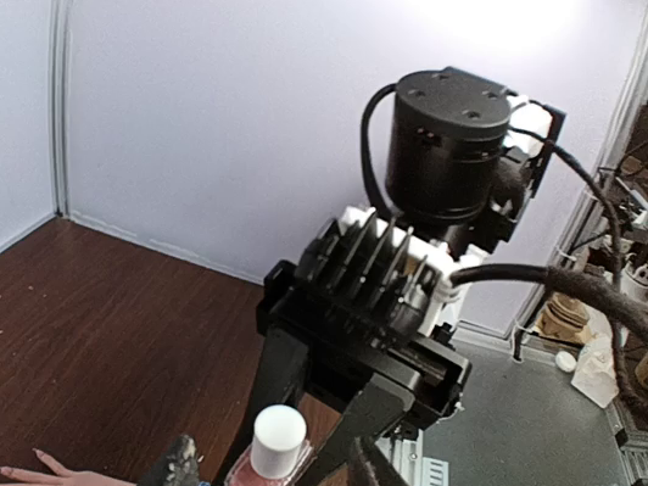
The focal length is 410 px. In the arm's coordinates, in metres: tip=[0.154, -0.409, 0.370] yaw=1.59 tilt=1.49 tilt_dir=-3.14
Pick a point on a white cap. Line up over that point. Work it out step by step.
White cap: pixel (280, 426)
Going straight down, the gripper lands: below the image
Gap right in the image ≈ 0.004 m
Gap up in the image ≈ 0.020 m
Image right, in the arm's axes = (cos(yaw), sin(yaw)) = (cos(1.59), sin(1.59)) = (-0.019, 1.000)
Image up, in the arm's axes = (-sin(yaw), cos(yaw)) = (-1.000, -0.019)
Move = gap right × image right + gap up × image up = 0.004 × (-0.019, 1.000) + 0.020 × (-1.000, -0.019) = (-0.020, 0.004) m
New position = tip + move = (0.154, -0.409) + (-0.020, 0.004) = (0.134, -0.405) m
Distance to move = √((-0.020)² + 0.004²) = 0.02040 m
Lined up before moving (within 0.02 m)? 0.02040 ≥ 0.02, so no
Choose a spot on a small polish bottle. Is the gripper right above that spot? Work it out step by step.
Small polish bottle: pixel (262, 474)
Going straight down, the gripper lands: below the image
Gap right in the image ≈ 0.003 m
Gap up in the image ≈ 0.018 m
Image right, in the arm's axes = (cos(yaw), sin(yaw)) = (cos(1.59), sin(1.59)) = (-0.019, 1.000)
Image up, in the arm's axes = (-sin(yaw), cos(yaw)) = (-1.000, -0.019)
Move = gap right × image right + gap up × image up = 0.003 × (-0.019, 1.000) + 0.018 × (-1.000, -0.019) = (-0.018, 0.003) m
New position = tip + move = (0.154, -0.409) + (-0.018, 0.003) = (0.136, -0.406) m
Distance to move = √((-0.018)² + 0.003²) = 0.018 m
Lined up (within 0.02 m)? 0.018 < 0.02, so yes
